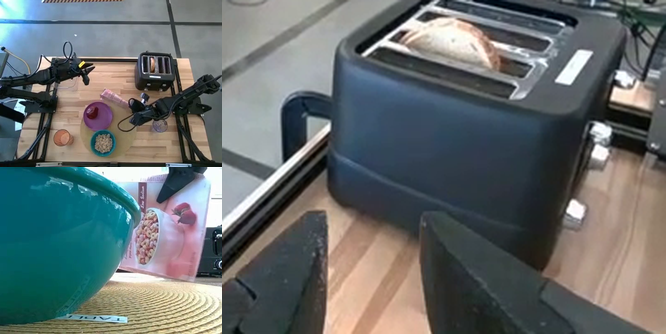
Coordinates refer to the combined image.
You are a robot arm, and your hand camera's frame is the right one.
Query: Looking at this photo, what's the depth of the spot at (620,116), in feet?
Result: 2.4 ft
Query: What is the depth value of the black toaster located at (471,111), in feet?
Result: 1.4 ft
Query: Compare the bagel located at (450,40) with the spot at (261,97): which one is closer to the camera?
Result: The bagel located at (450,40)
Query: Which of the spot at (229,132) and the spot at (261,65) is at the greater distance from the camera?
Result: The spot at (261,65)
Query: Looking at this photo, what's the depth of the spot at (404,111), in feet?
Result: 1.5 ft
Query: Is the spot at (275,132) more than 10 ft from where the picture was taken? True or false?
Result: False
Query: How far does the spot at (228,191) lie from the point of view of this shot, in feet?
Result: 5.8 ft
